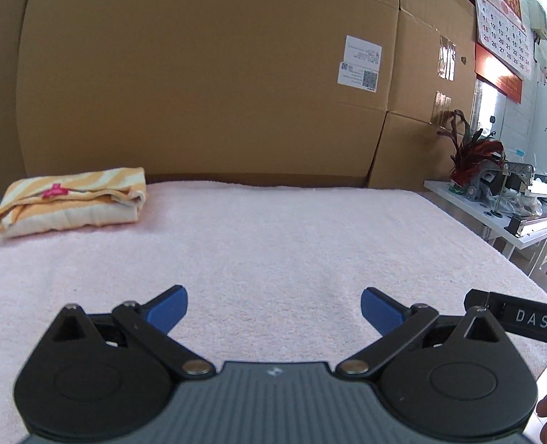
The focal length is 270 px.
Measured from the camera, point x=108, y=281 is 21.2 centimetres away.
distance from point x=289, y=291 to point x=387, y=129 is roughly 39.8 centimetres
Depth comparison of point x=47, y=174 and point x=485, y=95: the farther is point x=485, y=95.
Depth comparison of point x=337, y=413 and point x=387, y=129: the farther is point x=387, y=129.
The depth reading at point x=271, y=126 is 41.8 centimetres.
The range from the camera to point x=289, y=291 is 22.9 centimetres.
